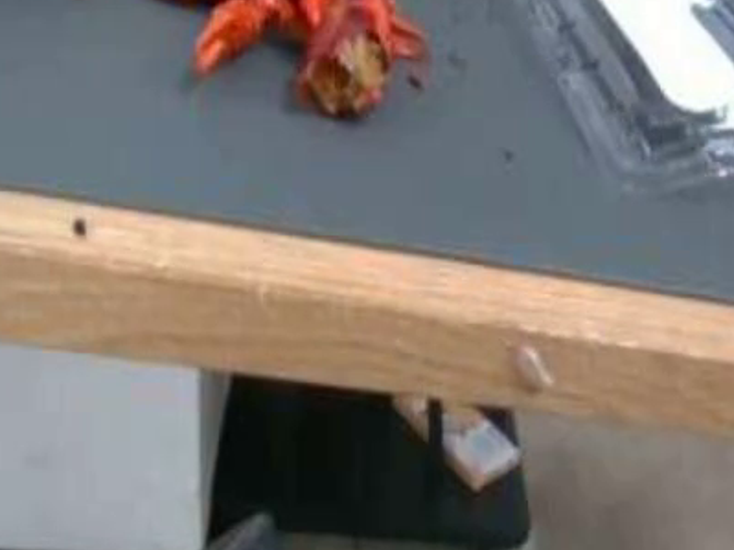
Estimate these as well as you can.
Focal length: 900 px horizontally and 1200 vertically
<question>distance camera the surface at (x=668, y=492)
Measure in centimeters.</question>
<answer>About 144.8 cm.</answer>
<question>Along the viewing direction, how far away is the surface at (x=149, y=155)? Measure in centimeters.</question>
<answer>About 28.6 cm.</answer>
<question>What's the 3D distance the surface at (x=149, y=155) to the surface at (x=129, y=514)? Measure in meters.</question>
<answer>About 0.941 m.</answer>
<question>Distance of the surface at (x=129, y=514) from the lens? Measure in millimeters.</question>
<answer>About 1165 mm.</answer>
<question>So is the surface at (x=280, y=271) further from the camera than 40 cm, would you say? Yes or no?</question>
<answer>No.</answer>
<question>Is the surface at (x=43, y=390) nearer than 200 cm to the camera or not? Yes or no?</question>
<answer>Yes.</answer>
